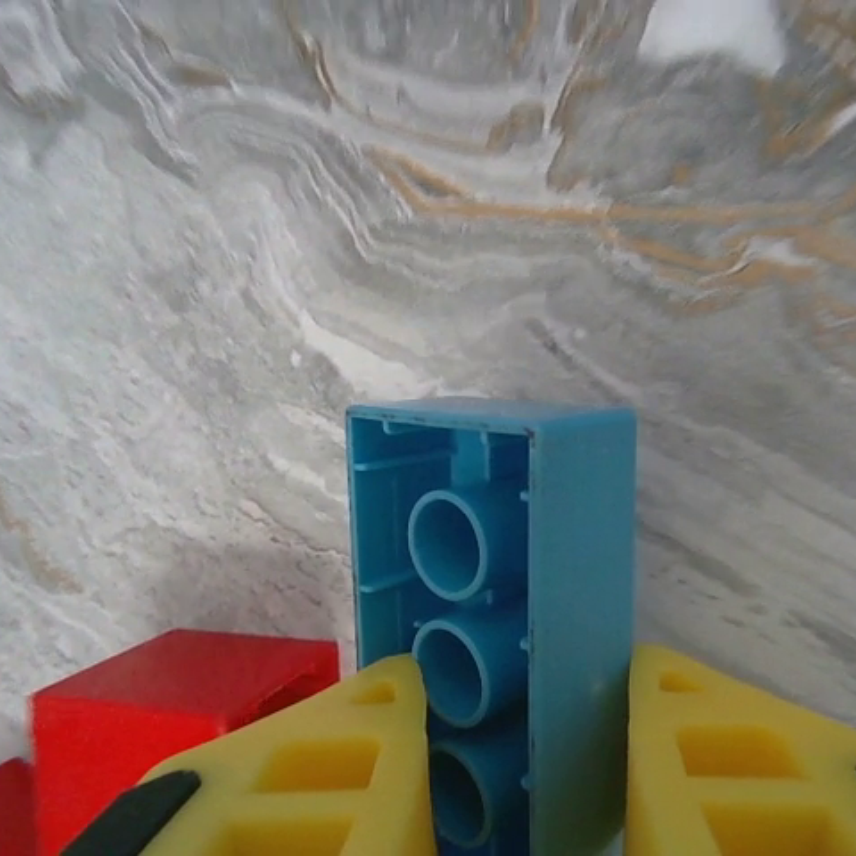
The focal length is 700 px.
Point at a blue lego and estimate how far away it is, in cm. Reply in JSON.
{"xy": [493, 507], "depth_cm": 7.8}
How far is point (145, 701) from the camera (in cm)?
10.7
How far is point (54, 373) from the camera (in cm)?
14.5
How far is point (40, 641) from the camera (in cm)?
15.1
